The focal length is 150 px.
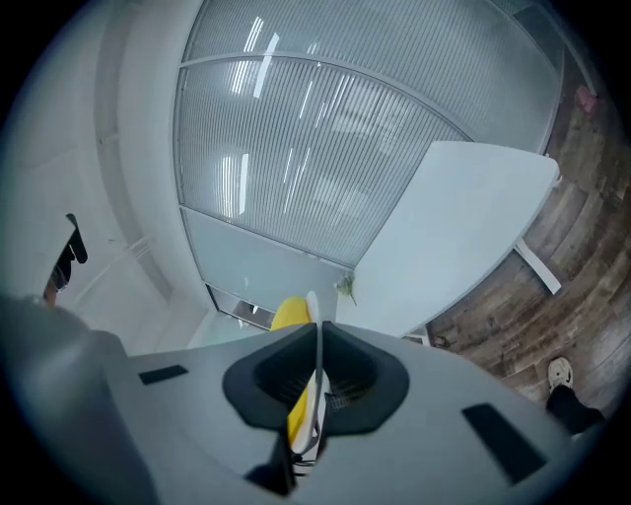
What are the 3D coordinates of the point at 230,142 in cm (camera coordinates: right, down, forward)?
(-52.7, -66.0, 71.3)

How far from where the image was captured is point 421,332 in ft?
3.19

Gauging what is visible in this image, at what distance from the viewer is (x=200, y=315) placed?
237.2cm

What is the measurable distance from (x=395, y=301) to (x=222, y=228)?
1.31 metres

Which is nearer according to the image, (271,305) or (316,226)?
(316,226)

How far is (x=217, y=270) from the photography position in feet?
4.99

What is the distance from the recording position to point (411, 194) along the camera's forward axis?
0.63 metres

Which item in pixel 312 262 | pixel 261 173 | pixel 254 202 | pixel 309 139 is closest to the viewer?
pixel 309 139

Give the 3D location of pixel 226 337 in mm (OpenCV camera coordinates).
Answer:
(-1561, 1501, 2124)

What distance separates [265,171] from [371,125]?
62.3 centimetres

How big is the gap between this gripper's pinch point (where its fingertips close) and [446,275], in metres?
0.42

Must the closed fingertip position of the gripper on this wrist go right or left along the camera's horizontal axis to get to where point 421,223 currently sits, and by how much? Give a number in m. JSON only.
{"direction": "right", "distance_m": 0.418}

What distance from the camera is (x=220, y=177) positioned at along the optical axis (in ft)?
2.81

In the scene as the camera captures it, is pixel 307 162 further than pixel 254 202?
No

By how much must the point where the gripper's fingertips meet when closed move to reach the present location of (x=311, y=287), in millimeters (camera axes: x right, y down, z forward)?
(-46, 283, 1231)

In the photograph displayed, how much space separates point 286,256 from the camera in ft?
3.82

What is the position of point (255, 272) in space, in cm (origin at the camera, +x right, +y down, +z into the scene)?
(-59.0, 21.2, 137.3)

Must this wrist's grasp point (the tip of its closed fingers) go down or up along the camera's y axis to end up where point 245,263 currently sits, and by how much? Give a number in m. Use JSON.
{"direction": "down", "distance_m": 0.070}

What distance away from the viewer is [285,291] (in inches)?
57.55

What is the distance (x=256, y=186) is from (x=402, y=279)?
37.14 inches

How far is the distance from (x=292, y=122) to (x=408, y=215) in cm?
73.9

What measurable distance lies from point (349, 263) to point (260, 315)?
7.276ft

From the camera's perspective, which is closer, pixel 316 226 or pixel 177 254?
pixel 316 226

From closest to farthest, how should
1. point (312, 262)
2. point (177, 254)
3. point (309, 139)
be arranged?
1. point (309, 139)
2. point (312, 262)
3. point (177, 254)

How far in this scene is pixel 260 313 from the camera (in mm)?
2563

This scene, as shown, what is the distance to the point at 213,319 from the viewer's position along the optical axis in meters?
2.27

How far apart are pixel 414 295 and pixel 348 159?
68.9cm
